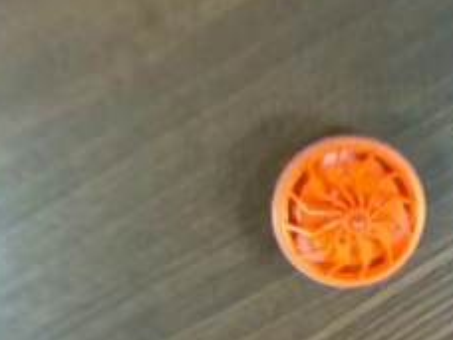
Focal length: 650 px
Any idea how wide the orange toy is, in cm? Return JSON. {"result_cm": 5.1}
